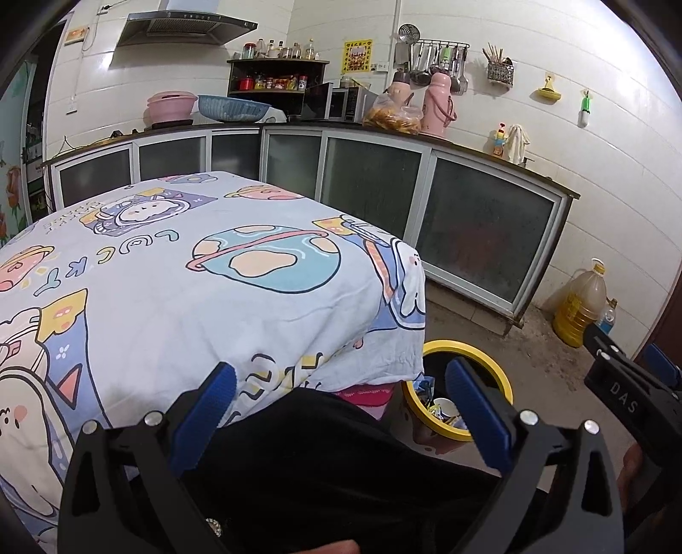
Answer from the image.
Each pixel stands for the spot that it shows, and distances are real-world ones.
The vector from pixel <308, 76> to pixel <512, 236> has a length of 2.005 m.
The vector from pixel <271, 471> to pixel <316, 485> has a length of 0.034 m.
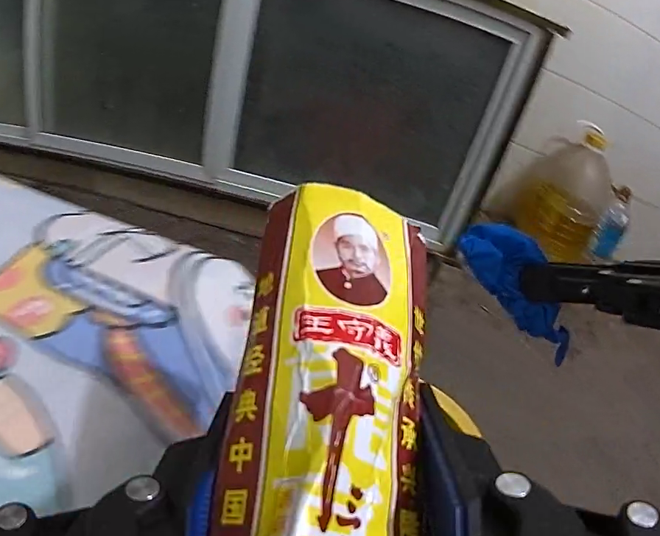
The vector from pixel <51, 286> to pixel <111, 354> has a length of 0.062 m.
The vector from pixel <510, 386> to pixel <587, 65> has a length of 1.096 m.
